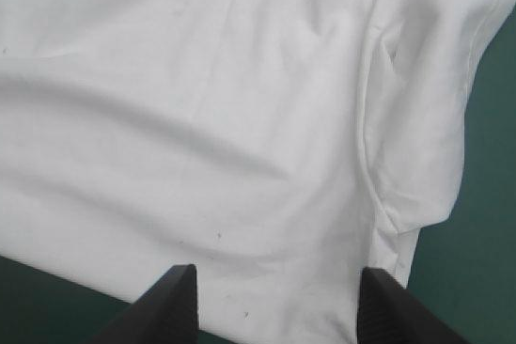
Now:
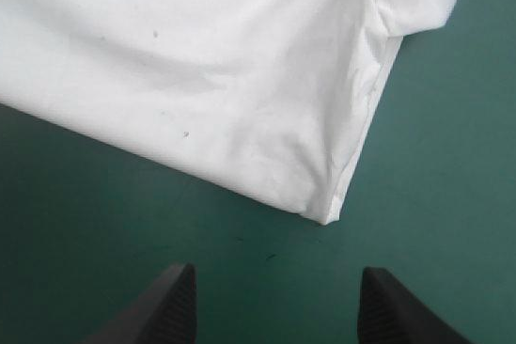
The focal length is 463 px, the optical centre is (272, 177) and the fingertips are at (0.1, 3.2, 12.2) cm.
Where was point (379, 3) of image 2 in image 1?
[386, 207]
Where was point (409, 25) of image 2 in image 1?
[415, 223]
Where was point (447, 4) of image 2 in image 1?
[448, 202]
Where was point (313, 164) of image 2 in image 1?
[351, 340]
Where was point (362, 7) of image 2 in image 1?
[373, 210]
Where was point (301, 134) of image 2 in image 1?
[339, 313]
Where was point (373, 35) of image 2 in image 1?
[385, 233]
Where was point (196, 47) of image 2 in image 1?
[250, 242]
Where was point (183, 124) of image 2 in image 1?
[244, 305]
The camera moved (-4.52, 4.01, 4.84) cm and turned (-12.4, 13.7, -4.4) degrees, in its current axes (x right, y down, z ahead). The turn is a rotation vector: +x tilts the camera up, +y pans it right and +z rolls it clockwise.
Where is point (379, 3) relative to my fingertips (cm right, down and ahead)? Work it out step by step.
Match in image 1: (386, 207)
Lens distortion: small
Without the rotation = (386, 207) rotated by (12.4, -13.7, 4.4) degrees = (274, 111)
Shift in y = 111 − 3 = 108 px
Pixels from centre = 111 − 177 = -66 px
Depth = (focal length × move down − pixels from centre × move ahead) ÷ shift = (463 × 4.01 − (-66) × 4.84) ÷ 108 = (1856.63 − (-319.44)) ÷ 108 = 2176.07 ÷ 108 = 20.1 cm
Right of the camera = (x − centre x) × depth ÷ focal length = (379 − 272) × 20.1 ÷ 463 = 4.6 cm
Down from the camera = (y − centre y) × depth ÷ focal length = (3 − 177) × 20.1 ÷ 463 = -7.6 cm
From the fingertips = (right, down, depth) − fingertips = (4.6, -7.6, 20.1) − (0.1, 3.2, 12.2) = (4.5, -10.8, 7.9) cm
Between the fingers? no
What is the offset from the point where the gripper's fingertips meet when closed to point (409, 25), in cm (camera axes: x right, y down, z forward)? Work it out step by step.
Match in image 1: (415, 223)
Lens distortion: small
Without the rotation = (415, 223) rotated by (12.4, -13.7, 4.4) degrees = (300, 128)
Shift in x = 300 − 409 = -109 px
Pixels from centre = 300 − 272 = 28 px
Depth = (focal length × move right − pixels from centre × move ahead) ÷ shift = (463 × (-4.52) − 28 × 4.84) ÷ (-109) = (-2092.76 − 135.52) ÷ (-109) = -2228.28 ÷ (-109) = 20.4 cm
Right of the camera = (x − centre x) × depth ÷ focal length = (409 − 272) × 20.4 ÷ 463 = 6.0 cm
Down from the camera = (y − centre y) × depth ÷ focal length = (25 − 177) × 20.4 ÷ 463 = -6.7 cm
From the fingertips = (right, down, depth) − fingertips = (6.0, -6.7, 20.4) − (0.1, 3.2, 12.2) = (5.9, -9.9, 8.2) cm
Between the fingers? no
